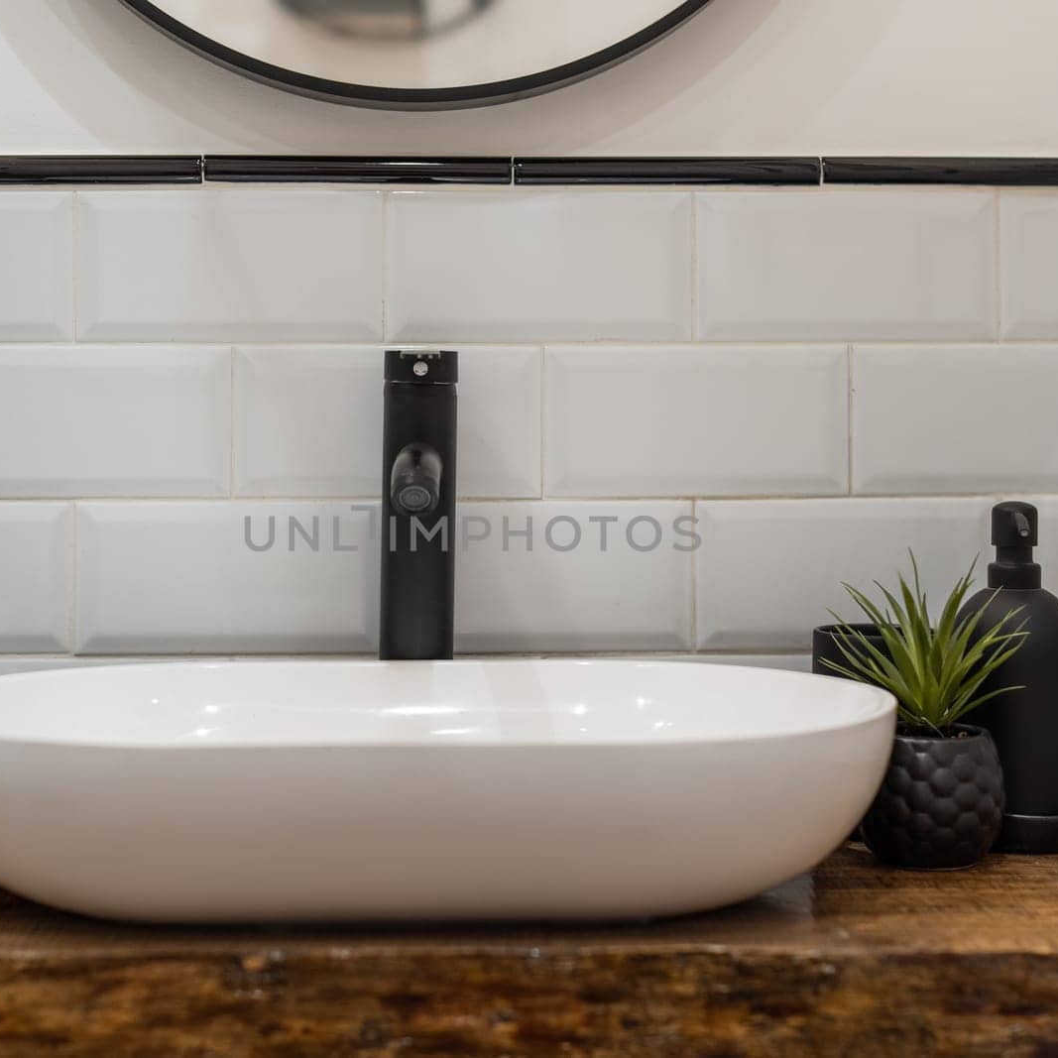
whats closer to the camera the black soap dispenser at (1036, 701) or the white oval vessel sink at (397, 787)
Pretty sure it's the white oval vessel sink.
Please work out how wide the black textured plant pot at (937, 801) is. Report lengths in centimeters. A rough figure will do.
Roughly 8cm.
how far away is the black textured plant pot at (937, 801) from the camera in this shot
Report lengths in centimeters. A rough figure will do.
122cm.
